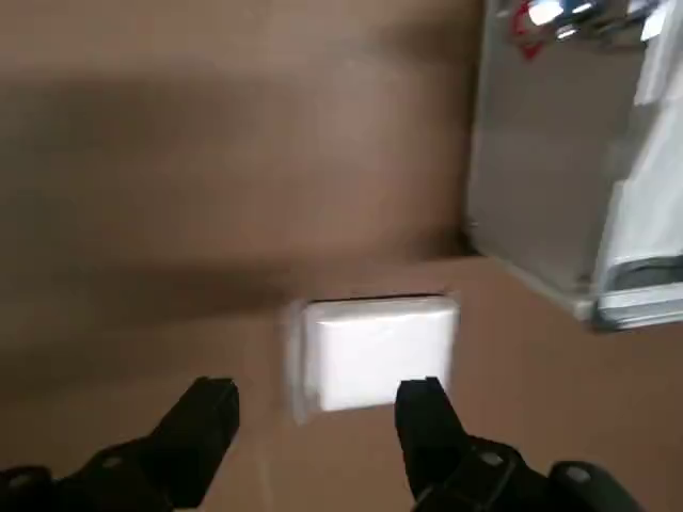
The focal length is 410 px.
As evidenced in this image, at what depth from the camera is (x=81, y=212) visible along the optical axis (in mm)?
222

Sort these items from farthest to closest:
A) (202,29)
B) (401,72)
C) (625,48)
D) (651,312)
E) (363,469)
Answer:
(363,469) > (401,72) > (202,29) > (651,312) > (625,48)

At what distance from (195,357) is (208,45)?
0.18 meters

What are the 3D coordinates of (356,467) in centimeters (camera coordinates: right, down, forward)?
(1.0, 17.0, 33.6)

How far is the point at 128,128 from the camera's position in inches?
8.33

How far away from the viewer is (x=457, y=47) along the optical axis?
232mm

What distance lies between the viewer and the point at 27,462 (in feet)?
0.88

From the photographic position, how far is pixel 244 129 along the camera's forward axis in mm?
224

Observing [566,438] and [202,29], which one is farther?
[566,438]

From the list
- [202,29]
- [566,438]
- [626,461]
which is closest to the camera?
[202,29]

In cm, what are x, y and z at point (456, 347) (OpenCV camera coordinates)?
(8.4, 6.6, 31.2)

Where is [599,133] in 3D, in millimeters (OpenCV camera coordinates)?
(95, -47, 153)

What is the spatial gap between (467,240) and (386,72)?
12.0 cm

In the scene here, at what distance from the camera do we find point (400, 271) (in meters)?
0.28

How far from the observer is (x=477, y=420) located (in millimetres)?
347

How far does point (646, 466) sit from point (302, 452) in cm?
37.1

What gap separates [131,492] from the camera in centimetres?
8.0

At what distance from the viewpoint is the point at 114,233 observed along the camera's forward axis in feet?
0.75

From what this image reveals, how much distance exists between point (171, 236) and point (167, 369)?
3.60 inches

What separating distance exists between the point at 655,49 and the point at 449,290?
0.19 metres

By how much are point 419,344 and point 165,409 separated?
17.7 centimetres

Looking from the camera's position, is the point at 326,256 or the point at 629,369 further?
the point at 629,369

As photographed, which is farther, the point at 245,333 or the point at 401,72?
the point at 245,333
